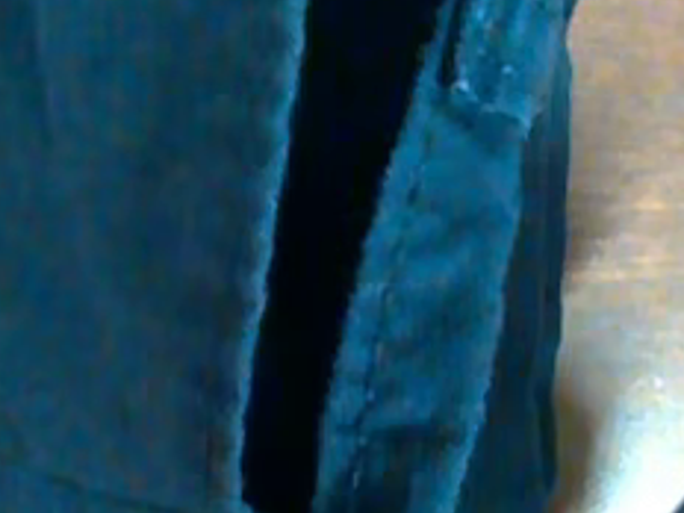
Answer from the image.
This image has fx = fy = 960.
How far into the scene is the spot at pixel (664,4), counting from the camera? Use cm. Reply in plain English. It's roughly 32.4 cm from the lens.
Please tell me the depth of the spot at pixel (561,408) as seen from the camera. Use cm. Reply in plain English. 31.4 cm, roughly.
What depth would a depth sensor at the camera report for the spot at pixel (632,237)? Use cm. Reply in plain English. 32.1 cm or so.
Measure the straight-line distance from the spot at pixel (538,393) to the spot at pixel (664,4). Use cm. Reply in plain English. 13.5 cm
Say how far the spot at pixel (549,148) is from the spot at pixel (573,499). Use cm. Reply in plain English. Best guess: 11.6 cm.
